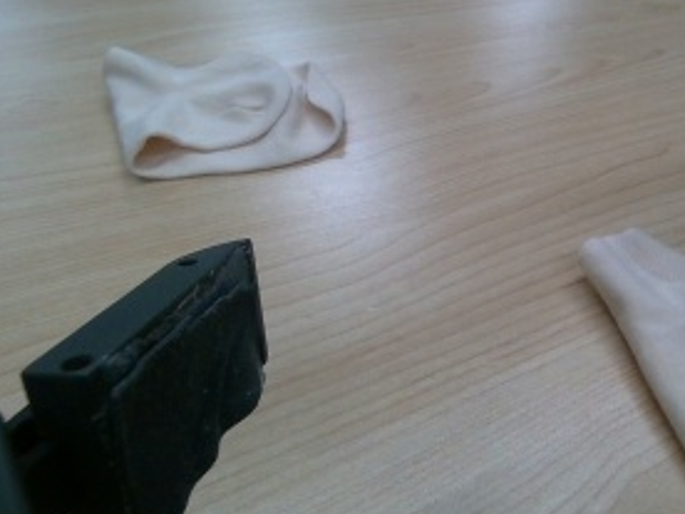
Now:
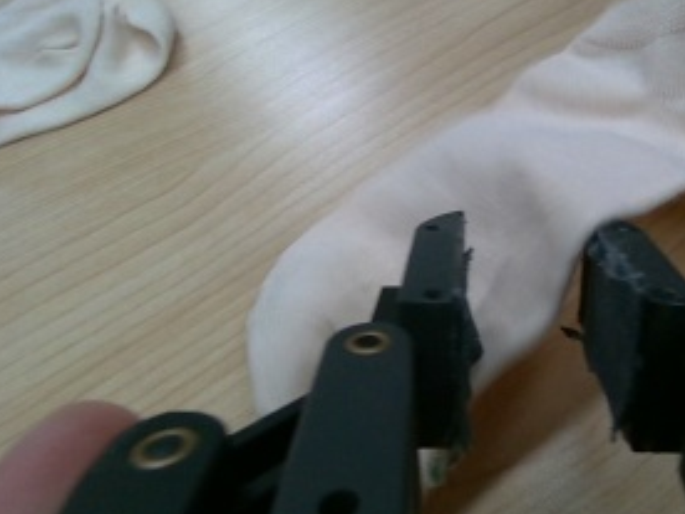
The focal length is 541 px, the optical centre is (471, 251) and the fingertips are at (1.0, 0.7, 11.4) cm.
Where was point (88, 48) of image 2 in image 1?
[275, 114]
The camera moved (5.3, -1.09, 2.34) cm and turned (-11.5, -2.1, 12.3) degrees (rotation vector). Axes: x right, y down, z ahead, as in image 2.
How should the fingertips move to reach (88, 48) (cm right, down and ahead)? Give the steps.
Match in image 1: (275, 114)
Lens distortion: small
Without the rotation = (275, 114) rotated by (11.5, 2.1, -12.3) degrees = (247, 41)
Parallax in x = 247 - 88 = 159 px
Pixels from centre = 247 - 471 = -224 px
Depth = (focal length * move right - pixels from centre * move ahead) / parallax = (541 * 5.3 - (-224) * 2.34) / 159 = (2867.3 - (-524.16)) / 159 = 3391.46 / 159 = 21.3 cm
Right of the camera ~ -15.3 cm
Down from the camera ~ -8.1 cm
From the fingertips = (right, down, depth) - fingertips = (-15.3, -8.1, 21.3) - (1.0, 0.7, 11.4) = (-16.3, -8.8, 9.9) cm
Between the fingers? no
